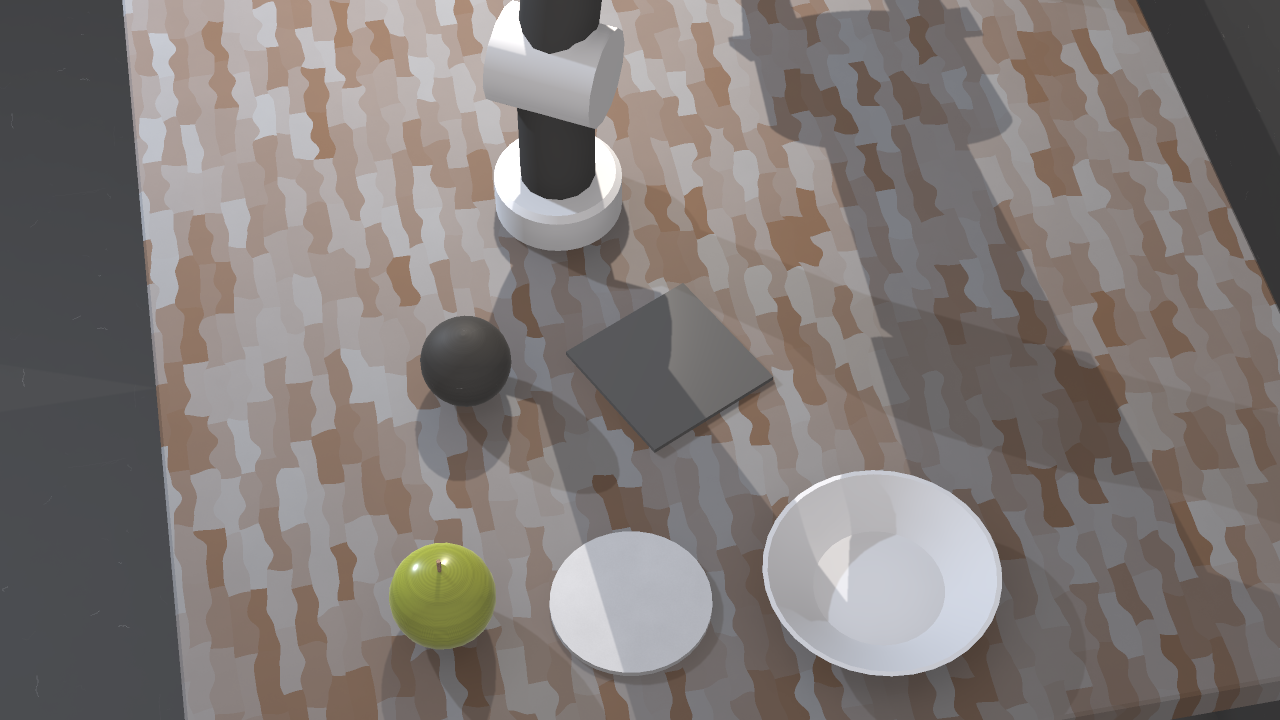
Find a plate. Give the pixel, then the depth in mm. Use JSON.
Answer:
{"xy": [882, 573], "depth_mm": 1352}

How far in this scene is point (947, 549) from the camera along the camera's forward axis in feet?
4.449

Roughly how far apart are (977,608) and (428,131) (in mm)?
518

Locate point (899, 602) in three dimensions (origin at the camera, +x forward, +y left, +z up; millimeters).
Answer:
(1340, -154, -144)

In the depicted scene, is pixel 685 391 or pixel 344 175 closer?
pixel 685 391

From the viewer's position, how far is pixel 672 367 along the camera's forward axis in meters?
1.442

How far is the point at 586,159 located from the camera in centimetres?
146.6

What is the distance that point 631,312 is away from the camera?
1472 mm

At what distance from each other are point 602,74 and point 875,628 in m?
0.377

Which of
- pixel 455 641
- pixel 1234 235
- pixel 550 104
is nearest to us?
pixel 455 641

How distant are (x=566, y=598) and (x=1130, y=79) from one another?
57.8 cm

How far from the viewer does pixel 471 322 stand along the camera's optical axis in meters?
1.398

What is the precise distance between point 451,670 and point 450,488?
0.414ft

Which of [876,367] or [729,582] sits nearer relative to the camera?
[729,582]

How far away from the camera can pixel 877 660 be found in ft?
4.282

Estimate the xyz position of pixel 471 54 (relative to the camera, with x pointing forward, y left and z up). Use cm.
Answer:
(160.9, 12.0, 21.7)

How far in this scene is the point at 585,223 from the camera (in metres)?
1.482

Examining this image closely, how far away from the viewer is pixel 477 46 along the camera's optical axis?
161.3 cm

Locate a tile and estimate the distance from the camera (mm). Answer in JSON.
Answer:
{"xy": [669, 367], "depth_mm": 1442}
